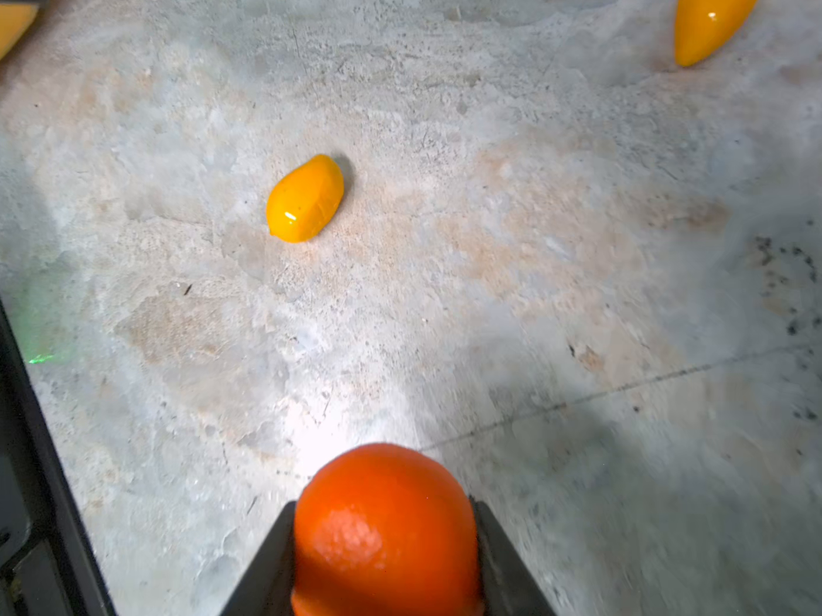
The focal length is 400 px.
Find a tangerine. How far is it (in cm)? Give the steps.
Location: (386, 530)
Opposite edges: (294, 548), (477, 548)
Size in the image = 477 - 294 = 183 px
Physical size ~ 3.6 cm
Depth = focal length * physical size / size in the image = 400 * 3.6 / 183 = 7.9 cm
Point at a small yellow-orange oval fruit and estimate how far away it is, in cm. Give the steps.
Location: (304, 201)
Opposite edges: (271, 234), (338, 167)
Size in the image = sqrt((338 - 271)**2 + (234 - 167)**2) = 95 px
Physical size ~ 3.9 cm
Depth = focal length * physical size / size in the image = 400 * 3.9 / 95 = 16.4 cm
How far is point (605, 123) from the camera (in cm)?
15.8
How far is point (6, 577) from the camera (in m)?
0.191
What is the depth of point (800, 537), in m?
0.120
